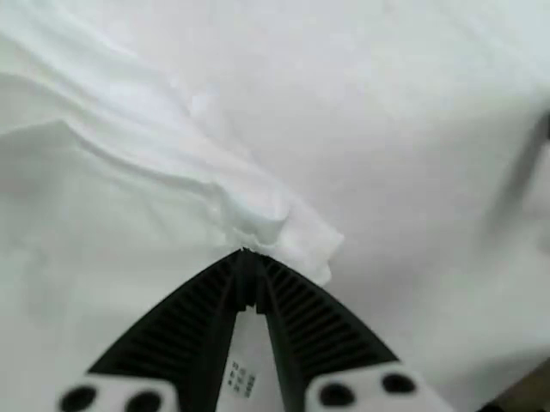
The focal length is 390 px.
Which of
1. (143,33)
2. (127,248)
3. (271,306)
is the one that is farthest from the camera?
(127,248)

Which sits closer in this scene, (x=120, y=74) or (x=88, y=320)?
(x=120, y=74)

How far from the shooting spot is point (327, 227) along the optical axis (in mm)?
150

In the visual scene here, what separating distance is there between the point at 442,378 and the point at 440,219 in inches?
3.07

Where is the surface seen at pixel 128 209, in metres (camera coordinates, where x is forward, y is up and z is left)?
(0.152, -0.002, 0.057)

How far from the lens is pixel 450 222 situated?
149 mm

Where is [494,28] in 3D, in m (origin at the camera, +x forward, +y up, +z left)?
(0.124, 0.056, -0.070)

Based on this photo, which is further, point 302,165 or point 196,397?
point 302,165

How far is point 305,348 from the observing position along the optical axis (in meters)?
0.090

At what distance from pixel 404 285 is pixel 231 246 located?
72 millimetres

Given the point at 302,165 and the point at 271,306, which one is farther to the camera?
the point at 302,165

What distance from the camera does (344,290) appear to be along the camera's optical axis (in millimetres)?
160

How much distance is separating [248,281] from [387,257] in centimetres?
6.2

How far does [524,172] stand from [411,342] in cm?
8.2

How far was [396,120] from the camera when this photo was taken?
0.443 ft

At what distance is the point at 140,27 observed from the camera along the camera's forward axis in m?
0.125

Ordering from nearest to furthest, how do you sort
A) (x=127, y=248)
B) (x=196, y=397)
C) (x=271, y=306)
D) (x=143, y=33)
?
1. (x=196, y=397)
2. (x=271, y=306)
3. (x=143, y=33)
4. (x=127, y=248)

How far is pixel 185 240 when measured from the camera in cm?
15.3

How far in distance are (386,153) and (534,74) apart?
53 millimetres

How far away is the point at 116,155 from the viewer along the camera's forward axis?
144 millimetres

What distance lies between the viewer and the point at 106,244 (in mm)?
157

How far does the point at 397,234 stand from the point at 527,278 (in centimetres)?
5.8

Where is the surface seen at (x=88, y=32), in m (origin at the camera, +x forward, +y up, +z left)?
(0.127, 0.057, 0.061)
